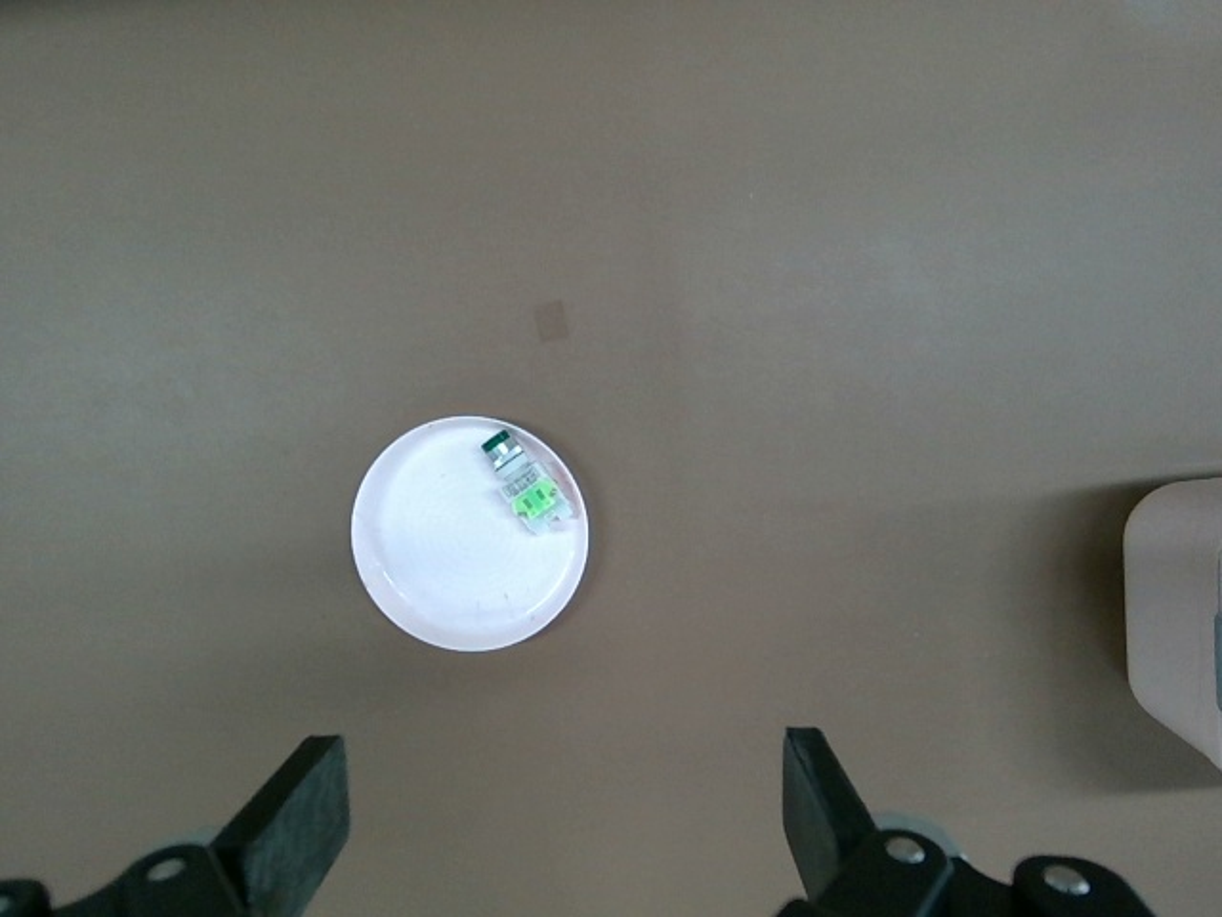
width (the plate seen at [451, 568]) (meters) ... 0.184
range to the plate seen at [451, 568] (meters) ... 0.591
